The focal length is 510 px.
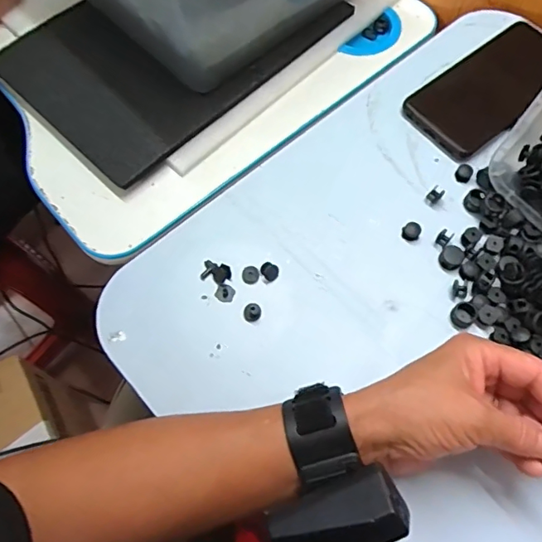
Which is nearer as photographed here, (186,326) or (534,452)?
(534,452)

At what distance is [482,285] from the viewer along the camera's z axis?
0.377m

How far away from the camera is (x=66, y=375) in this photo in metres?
1.084

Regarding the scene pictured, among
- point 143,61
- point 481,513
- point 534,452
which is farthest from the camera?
point 143,61

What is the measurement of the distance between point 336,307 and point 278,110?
0.263 m

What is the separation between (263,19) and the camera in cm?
54.9

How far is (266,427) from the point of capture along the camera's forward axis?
298mm

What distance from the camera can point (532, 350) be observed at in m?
0.360

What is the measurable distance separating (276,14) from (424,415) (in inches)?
18.19

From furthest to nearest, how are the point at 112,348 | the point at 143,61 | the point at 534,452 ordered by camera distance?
1. the point at 143,61
2. the point at 112,348
3. the point at 534,452

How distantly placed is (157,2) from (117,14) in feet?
0.449

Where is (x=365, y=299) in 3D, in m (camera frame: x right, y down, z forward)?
(0.071, 0.022, 0.389)

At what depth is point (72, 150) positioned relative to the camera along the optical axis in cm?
53.0

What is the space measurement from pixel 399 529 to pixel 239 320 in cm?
17.9

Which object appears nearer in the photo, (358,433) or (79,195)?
(358,433)

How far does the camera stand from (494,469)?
333 millimetres

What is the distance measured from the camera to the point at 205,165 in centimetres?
53.0

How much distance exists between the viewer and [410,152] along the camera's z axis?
445 millimetres

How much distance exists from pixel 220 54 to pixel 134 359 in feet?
1.068

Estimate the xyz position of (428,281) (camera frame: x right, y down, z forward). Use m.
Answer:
(0.119, 0.008, 0.390)

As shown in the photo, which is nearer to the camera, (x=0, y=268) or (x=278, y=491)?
(x=278, y=491)

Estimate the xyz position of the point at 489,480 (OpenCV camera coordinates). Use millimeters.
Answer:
(141, 135, 332)

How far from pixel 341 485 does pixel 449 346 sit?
0.341 ft
